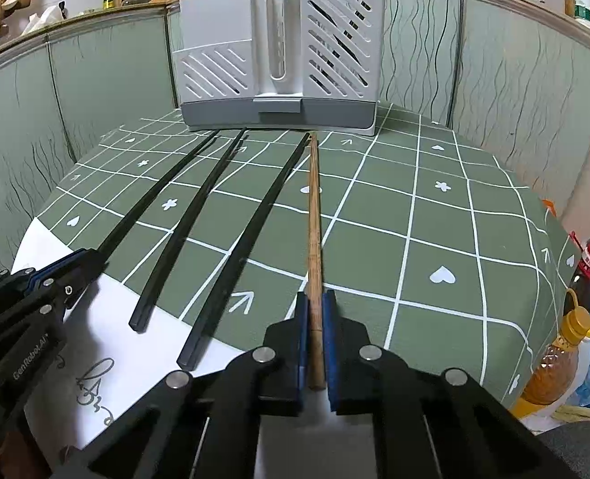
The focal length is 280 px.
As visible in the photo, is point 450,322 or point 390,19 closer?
point 450,322

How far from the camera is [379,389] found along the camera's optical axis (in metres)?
0.066

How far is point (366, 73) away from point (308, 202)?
16.5 centimetres

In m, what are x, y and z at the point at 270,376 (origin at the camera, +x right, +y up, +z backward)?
(-0.008, -0.041, -0.076)

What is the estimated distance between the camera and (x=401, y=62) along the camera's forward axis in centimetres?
52.9

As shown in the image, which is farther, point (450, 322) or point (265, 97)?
point (265, 97)

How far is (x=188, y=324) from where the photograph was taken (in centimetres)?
12.5

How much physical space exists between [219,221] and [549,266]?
245 mm

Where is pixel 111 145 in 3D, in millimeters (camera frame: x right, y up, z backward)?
(-268, 133, -320)

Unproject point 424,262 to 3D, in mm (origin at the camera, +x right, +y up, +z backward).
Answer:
(73, -14, -146)

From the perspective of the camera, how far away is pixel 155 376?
102 mm

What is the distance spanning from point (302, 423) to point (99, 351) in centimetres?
10.6

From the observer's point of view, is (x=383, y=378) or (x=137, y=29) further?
(x=137, y=29)

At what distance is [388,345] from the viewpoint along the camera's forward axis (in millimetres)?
111

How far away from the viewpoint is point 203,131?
318mm

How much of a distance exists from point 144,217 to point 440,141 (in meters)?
0.321

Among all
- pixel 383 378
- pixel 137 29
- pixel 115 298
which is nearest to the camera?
pixel 383 378

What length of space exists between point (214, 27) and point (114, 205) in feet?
0.751

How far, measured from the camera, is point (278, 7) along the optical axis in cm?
20.9

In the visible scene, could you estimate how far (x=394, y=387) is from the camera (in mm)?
65

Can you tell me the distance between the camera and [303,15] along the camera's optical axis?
8.18 inches

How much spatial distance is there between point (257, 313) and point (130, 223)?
0.129 metres

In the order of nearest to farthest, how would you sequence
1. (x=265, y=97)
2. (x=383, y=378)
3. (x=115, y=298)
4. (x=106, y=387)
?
(x=383, y=378), (x=106, y=387), (x=115, y=298), (x=265, y=97)
